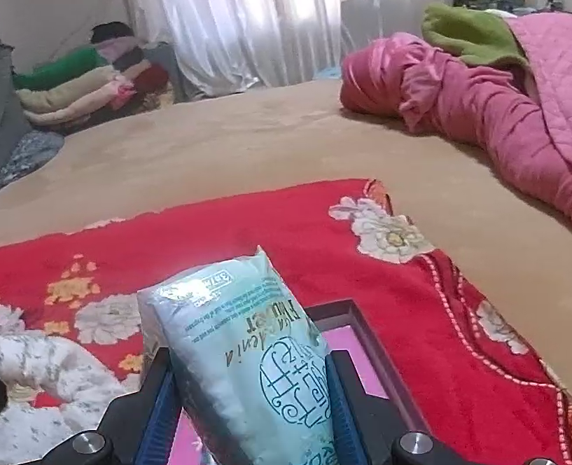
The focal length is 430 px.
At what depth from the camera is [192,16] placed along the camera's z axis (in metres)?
2.518

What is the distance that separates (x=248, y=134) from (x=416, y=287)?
86.3 centimetres

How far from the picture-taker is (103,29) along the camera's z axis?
8.135 ft

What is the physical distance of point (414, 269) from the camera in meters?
0.510

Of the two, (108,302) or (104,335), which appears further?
(108,302)

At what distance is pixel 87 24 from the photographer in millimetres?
2446

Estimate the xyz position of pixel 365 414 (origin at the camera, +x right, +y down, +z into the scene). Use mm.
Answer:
(19, 41, 92)

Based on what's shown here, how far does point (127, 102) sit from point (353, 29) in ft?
5.625

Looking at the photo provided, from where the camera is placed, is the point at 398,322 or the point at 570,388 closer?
the point at 570,388

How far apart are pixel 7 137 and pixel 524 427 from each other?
74.46 inches

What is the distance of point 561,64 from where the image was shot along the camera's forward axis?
0.733 meters

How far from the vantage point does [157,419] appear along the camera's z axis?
88 millimetres

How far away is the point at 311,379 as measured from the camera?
0.358 feet

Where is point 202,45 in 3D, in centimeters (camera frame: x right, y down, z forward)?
(-52.9, -122.5, 261.1)

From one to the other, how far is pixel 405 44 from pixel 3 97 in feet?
5.327

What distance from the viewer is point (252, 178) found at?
907 mm

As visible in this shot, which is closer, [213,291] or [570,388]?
[213,291]

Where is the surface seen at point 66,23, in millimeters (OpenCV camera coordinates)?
(-1442, -1425, 2390)

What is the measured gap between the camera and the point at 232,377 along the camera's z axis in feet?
0.338

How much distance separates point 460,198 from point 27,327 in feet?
2.354

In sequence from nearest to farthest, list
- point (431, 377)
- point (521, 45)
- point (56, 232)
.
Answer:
point (431, 377) → point (56, 232) → point (521, 45)

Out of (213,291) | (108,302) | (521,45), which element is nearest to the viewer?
(213,291)

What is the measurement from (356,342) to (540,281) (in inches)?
10.04
